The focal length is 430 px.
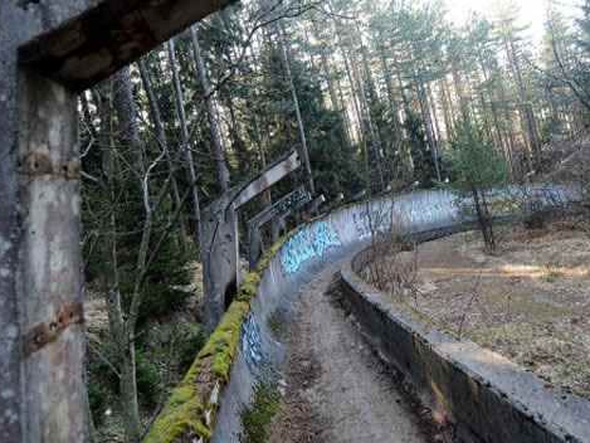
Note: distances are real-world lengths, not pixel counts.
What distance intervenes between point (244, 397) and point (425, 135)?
101 ft

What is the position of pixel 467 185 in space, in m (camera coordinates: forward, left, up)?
(14.79, -5.92, 1.23)

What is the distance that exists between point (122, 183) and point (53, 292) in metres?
3.01

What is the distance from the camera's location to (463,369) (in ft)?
11.7

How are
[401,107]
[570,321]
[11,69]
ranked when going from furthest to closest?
1. [401,107]
2. [570,321]
3. [11,69]

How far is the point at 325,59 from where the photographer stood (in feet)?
95.4

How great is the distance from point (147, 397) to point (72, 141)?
25.0 ft

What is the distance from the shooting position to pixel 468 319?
23.8 ft

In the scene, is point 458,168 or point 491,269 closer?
point 491,269

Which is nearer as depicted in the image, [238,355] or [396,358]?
[238,355]

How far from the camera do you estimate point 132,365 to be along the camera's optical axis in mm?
4205

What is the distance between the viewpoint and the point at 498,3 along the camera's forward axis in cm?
3923

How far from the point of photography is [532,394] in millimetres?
3023

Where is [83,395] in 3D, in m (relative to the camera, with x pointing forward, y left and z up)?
(1.66, 0.83, -0.68)

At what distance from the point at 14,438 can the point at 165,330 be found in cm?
889

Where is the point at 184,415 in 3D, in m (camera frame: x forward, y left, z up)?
(2.66, 0.69, -1.21)

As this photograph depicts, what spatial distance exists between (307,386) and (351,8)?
20.0m

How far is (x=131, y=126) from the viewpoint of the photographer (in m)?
4.80

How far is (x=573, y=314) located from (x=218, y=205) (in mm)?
5896

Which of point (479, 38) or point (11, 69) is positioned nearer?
point (11, 69)

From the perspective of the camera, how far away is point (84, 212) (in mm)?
5805

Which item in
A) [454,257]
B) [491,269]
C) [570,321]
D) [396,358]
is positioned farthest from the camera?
[454,257]

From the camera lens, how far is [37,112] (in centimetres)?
145
